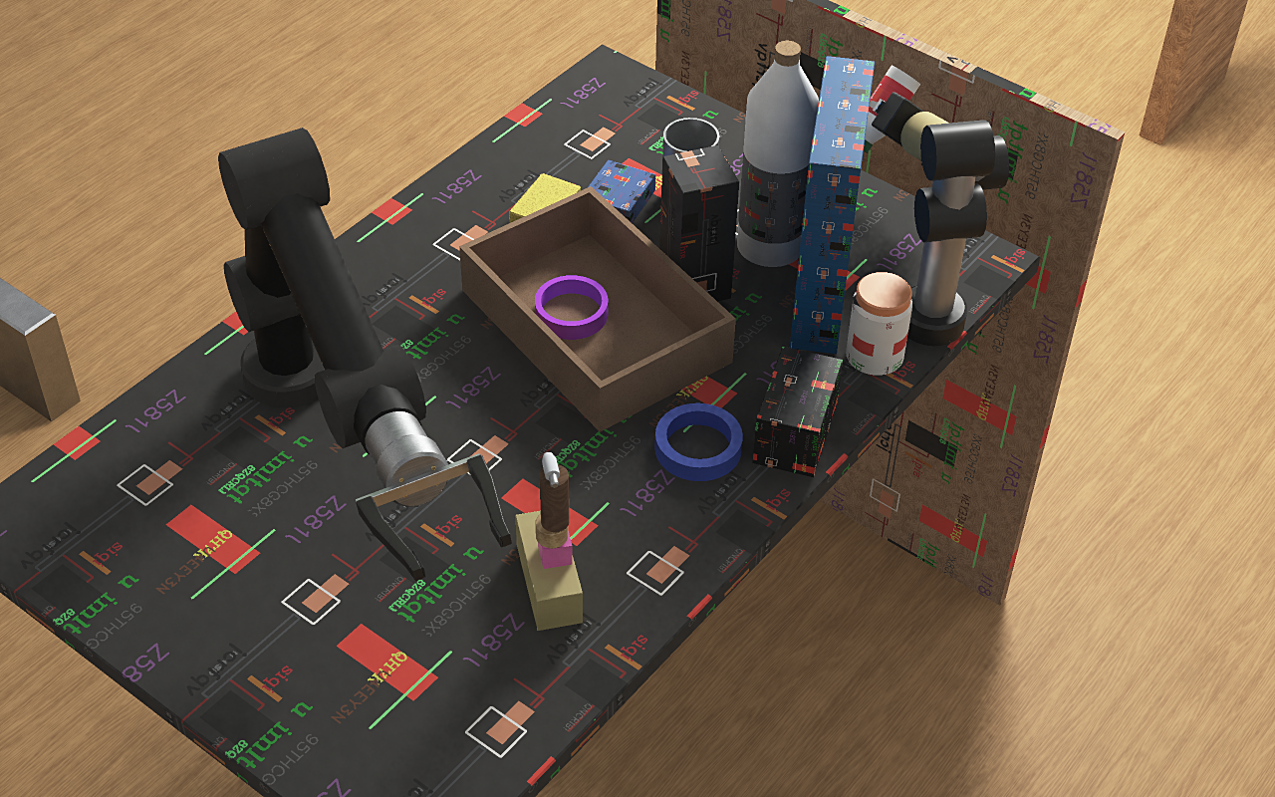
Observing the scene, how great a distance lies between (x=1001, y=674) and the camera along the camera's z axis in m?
3.07

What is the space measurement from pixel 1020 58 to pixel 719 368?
7.231 feet

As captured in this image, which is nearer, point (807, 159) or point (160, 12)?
point (807, 159)

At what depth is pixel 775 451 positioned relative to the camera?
7.124ft

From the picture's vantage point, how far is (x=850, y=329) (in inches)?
89.74

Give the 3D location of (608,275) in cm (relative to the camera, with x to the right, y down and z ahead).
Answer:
(-3.8, -15.7, 241.2)

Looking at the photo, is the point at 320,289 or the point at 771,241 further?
the point at 771,241

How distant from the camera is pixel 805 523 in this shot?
3.29 m

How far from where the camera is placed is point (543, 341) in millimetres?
2250

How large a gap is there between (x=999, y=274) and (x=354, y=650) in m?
0.98

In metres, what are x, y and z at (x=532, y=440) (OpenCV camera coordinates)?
(-0.124, 0.050, 2.217)

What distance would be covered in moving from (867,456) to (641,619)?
119.8cm

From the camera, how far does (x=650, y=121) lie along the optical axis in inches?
103.84

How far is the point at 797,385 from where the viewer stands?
217.8 cm

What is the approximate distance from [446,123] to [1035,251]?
1.74 meters

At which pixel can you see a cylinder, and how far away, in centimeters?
(555,502), 194.7 centimeters

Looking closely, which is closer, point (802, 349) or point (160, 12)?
point (802, 349)

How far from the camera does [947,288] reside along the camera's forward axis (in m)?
2.29
